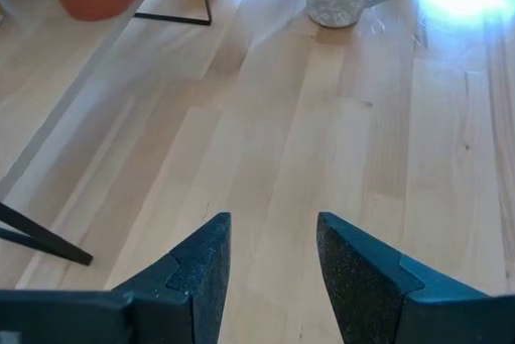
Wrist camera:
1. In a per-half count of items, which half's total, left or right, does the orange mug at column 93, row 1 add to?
left
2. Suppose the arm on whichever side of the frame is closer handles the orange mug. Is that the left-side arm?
yes
